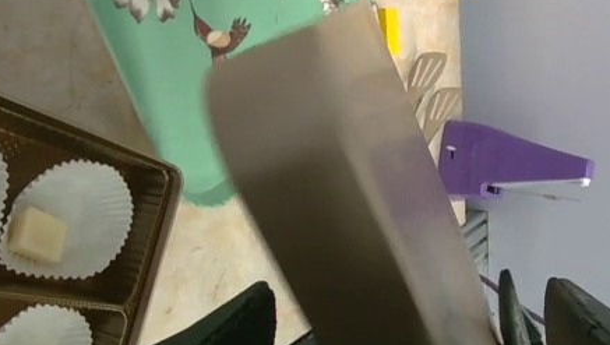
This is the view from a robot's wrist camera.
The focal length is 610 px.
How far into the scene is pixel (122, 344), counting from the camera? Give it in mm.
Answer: 414mm
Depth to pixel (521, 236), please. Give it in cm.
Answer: 91.6cm
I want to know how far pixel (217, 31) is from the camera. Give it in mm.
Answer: 511mm
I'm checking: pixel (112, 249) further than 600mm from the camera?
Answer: no
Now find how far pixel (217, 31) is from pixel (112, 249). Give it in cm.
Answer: 19.4cm
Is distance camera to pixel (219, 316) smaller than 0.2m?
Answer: yes
